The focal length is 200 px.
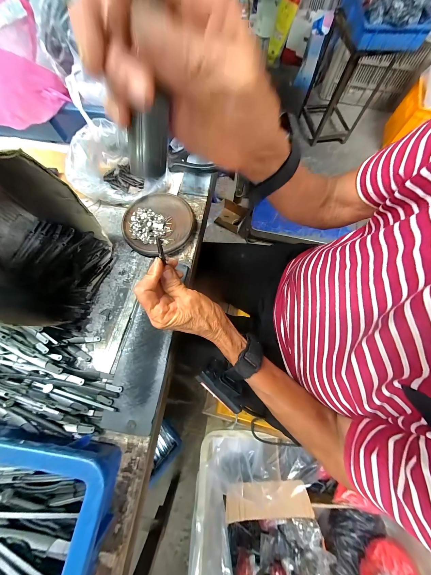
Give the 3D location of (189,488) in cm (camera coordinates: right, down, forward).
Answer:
(-9.5, 73.0, 71.7)

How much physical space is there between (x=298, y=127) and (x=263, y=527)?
2.068 meters

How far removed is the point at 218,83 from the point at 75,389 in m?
0.300

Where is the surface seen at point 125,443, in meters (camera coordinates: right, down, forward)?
(-0.104, 0.180, 0.228)

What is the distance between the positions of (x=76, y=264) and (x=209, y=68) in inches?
10.96

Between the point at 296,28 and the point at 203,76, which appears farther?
the point at 296,28

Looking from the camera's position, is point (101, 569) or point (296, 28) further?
point (296, 28)

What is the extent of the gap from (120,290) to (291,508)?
0.740 m

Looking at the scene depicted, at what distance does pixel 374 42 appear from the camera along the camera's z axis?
820 millimetres

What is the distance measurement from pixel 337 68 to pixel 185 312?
2.117m

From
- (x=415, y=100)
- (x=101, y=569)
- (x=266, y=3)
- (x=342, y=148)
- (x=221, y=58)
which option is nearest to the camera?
(x=221, y=58)

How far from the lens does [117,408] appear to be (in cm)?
22.9

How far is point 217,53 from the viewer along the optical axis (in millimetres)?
98

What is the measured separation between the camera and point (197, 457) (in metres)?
0.770

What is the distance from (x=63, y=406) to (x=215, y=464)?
40.5 centimetres

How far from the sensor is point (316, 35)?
129.4cm

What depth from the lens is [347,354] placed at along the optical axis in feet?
0.677

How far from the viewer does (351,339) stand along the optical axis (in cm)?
21.1

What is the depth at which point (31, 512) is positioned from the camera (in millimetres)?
161

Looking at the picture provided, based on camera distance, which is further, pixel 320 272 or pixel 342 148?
pixel 342 148

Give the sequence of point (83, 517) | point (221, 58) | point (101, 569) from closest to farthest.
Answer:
point (221, 58), point (83, 517), point (101, 569)

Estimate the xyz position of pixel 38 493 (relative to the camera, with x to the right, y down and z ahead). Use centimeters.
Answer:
(-15.2, 17.6, 16.9)

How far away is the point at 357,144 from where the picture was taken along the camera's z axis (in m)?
1.388
